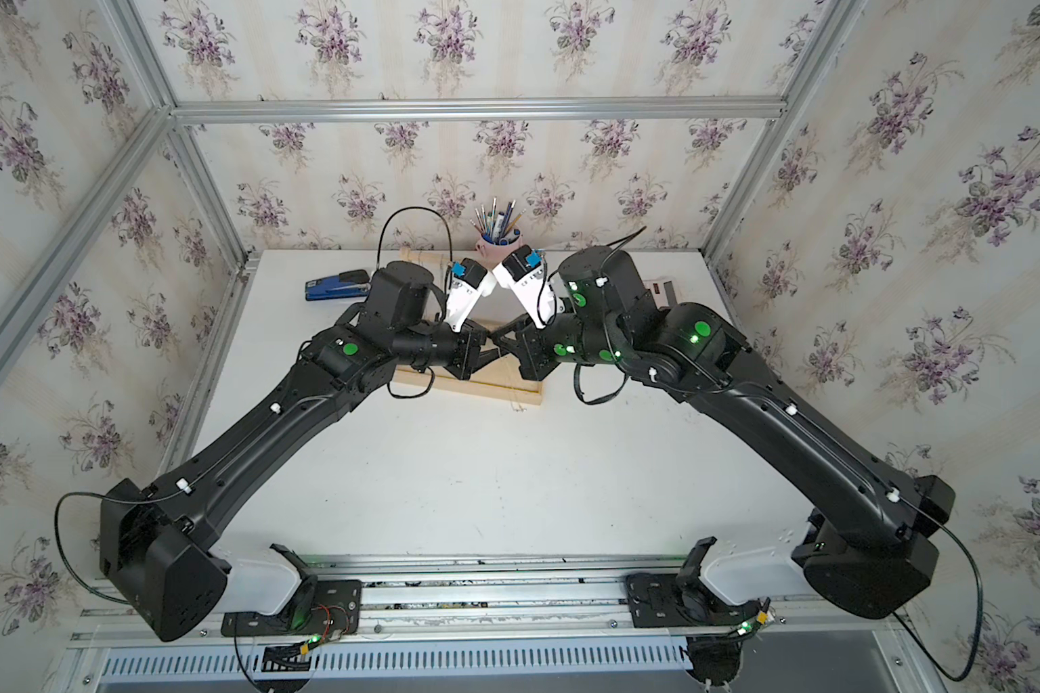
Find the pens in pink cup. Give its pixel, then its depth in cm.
(497, 227), 113.7 cm
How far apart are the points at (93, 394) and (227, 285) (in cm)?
46.2
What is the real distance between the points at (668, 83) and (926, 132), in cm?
40.7
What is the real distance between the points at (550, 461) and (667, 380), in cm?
51.6
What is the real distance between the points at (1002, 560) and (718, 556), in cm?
35.3
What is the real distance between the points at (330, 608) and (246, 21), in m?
0.968
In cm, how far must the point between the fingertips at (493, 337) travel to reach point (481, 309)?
5.1
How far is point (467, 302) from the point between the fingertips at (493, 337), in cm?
6.6
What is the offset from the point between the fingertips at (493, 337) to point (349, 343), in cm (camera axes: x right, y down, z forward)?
-16.4, -0.2, -12.1
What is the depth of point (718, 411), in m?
0.439
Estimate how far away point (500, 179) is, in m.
1.130
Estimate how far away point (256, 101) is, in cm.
96.1
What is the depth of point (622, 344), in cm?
47.5
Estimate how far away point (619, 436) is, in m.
0.919
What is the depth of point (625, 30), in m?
0.895
